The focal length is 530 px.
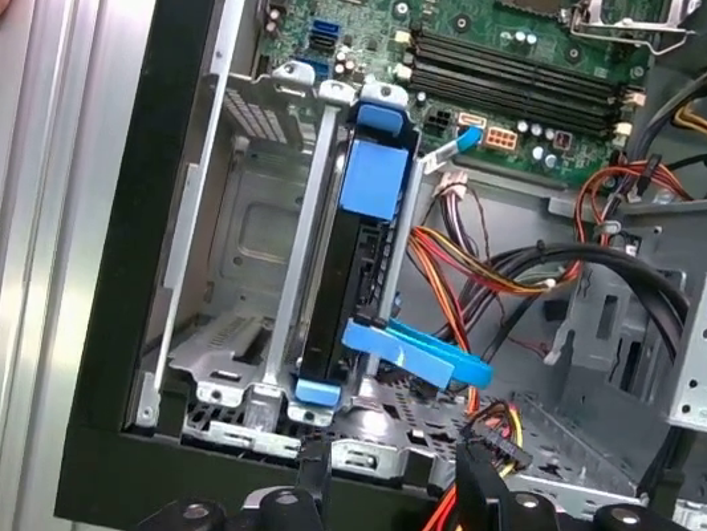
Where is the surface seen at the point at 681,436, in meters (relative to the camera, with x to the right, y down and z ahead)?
(0.141, 0.074, 0.224)

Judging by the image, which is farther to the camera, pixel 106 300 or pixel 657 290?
pixel 657 290

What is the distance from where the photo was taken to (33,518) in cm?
36.2

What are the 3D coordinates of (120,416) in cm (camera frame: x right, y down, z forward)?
(-8.3, 5.3, 18.5)

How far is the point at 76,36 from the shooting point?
1.136ft

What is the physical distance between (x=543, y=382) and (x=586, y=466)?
124mm

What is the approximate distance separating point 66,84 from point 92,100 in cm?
2.0

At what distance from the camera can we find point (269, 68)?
336mm

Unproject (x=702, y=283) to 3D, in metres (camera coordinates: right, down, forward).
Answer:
(0.138, 0.007, 0.205)

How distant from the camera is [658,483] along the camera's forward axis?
203 millimetres

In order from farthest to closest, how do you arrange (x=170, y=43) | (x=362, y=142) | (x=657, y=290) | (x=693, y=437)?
(x=657, y=290)
(x=693, y=437)
(x=362, y=142)
(x=170, y=43)

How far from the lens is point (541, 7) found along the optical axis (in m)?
0.34

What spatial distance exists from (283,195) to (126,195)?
0.18 m

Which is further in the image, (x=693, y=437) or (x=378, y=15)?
(x=378, y=15)

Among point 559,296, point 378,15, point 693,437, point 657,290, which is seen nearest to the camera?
point 693,437

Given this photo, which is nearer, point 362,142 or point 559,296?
point 362,142

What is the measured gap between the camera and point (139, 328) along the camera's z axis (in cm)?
18.3

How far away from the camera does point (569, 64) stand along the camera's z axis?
34.6cm

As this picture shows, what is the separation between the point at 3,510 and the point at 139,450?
0.27m

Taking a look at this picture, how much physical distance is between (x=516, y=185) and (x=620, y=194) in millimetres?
65

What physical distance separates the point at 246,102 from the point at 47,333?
0.23 metres

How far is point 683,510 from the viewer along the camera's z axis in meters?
0.20

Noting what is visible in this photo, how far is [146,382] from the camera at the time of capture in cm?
19.0
